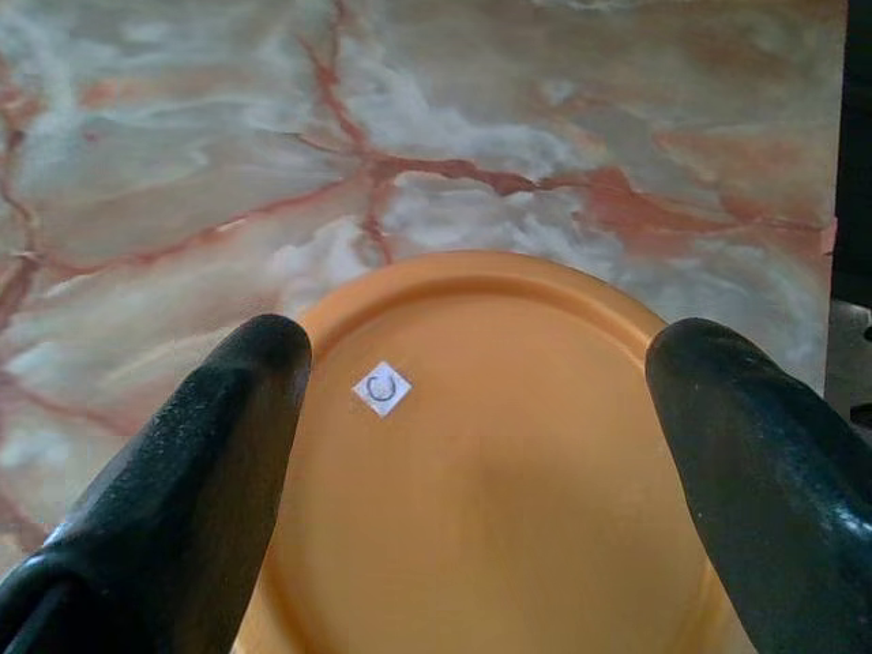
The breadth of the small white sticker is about 0.5 inches.
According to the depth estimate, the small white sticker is 5.7 inches from the camera.
